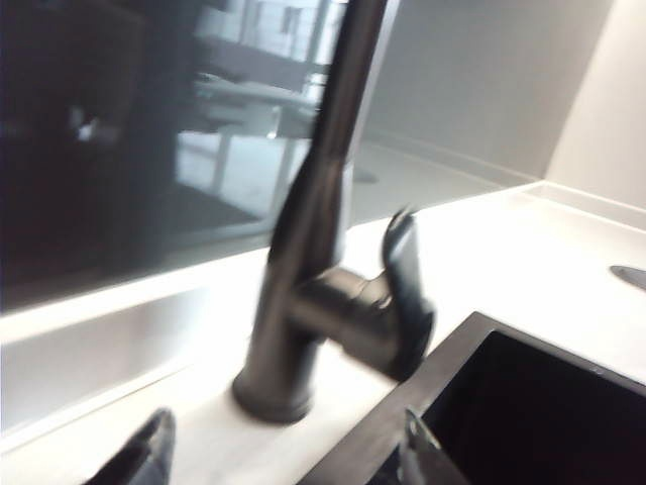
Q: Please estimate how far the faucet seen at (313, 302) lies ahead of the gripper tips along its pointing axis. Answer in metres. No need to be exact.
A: 0.11m
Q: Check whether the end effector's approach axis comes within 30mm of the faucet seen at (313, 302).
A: Nope
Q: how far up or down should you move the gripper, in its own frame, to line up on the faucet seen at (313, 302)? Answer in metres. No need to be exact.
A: 0.05m down
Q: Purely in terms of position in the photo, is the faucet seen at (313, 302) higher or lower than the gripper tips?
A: Higher
